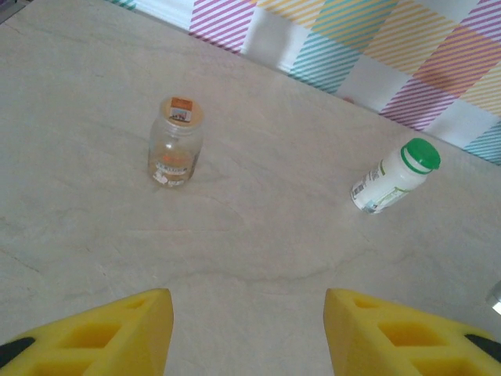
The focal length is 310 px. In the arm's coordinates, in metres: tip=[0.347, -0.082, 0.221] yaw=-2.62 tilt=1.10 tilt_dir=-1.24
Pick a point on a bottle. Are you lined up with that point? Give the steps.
Bottle: pixel (402, 171)
Spot straight below the gripper: (164, 366)
Error right in the image ~ 0.220 m
Error up in the image ~ 0.182 m
Image right, in the arm's axes = (cos(yaw), sin(yaw)) = (cos(-2.62), sin(-2.62)) = (-0.867, -0.498)
Image up, in the arm's axes = (-sin(yaw), cos(yaw)) = (0.498, -0.867)
Move = error right * image right + error up * image up = 0.220 * (-0.867, -0.498) + 0.182 * (0.498, -0.867) = (-0.100, -0.267) m
New position = tip + move = (0.347, -0.082) + (-0.100, -0.267) = (0.247, -0.349) m
Length of the move = sqrt((-0.100)**2 + (-0.267)**2) = 0.285 m
Lined up (within 0.02 m)? 0.285 >= 0.02, so no
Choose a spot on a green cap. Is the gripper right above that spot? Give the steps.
Green cap: pixel (419, 149)
Spot straight below the gripper: (164, 366)
Error right in the image ~ 0.229 m
Error up in the image ~ 0.197 m
Image right, in the arm's axes = (cos(yaw), sin(yaw)) = (cos(-2.62), sin(-2.62)) = (-0.867, -0.498)
Image up, in the arm's axes = (-sin(yaw), cos(yaw)) = (0.498, -0.867)
Move = error right * image right + error up * image up = 0.229 * (-0.867, -0.498) + 0.197 * (0.498, -0.867) = (-0.100, -0.285) m
New position = tip + move = (0.347, -0.082) + (-0.100, -0.285) = (0.247, -0.367) m
Length of the move = sqrt((-0.100)**2 + (-0.285)**2) = 0.302 m
Lined up (within 0.02 m)? 0.302 >= 0.02, so no
